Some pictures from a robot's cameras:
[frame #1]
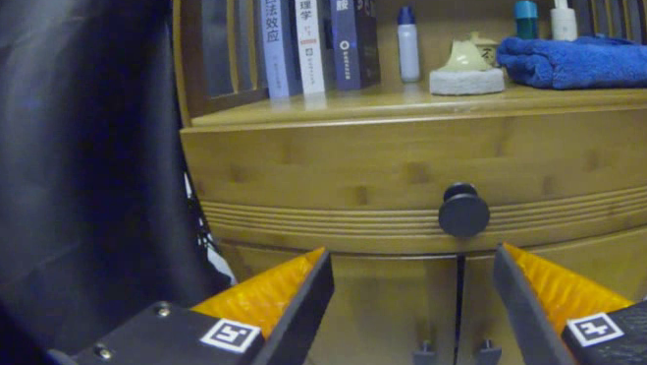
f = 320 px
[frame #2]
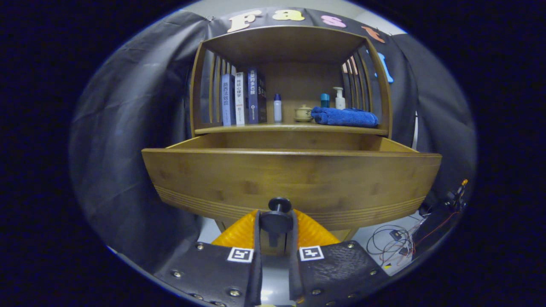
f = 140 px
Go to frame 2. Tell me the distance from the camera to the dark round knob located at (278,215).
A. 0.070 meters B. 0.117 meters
B.
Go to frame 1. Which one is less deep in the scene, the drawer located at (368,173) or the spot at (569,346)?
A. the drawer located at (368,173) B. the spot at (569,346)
B.
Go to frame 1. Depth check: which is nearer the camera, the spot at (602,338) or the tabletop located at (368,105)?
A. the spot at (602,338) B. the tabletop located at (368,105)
A.
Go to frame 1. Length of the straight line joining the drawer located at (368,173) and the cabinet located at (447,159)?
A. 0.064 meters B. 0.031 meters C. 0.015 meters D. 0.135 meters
A.
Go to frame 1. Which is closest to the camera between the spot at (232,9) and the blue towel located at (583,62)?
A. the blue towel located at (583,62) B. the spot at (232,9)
A.
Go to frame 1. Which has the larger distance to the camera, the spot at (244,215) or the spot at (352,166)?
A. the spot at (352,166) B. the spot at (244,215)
B.
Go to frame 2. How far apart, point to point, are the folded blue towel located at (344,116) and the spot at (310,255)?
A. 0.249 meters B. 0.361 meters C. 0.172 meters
B.
